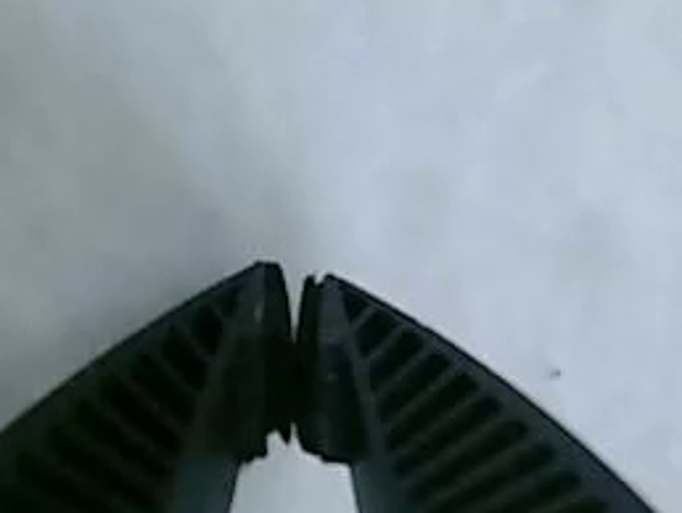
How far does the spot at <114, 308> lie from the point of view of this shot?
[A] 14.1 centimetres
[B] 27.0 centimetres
[A]
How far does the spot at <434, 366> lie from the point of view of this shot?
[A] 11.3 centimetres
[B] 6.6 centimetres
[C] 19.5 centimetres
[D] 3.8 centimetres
[A]
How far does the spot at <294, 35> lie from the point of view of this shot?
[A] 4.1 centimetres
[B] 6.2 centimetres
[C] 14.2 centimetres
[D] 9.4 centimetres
[C]
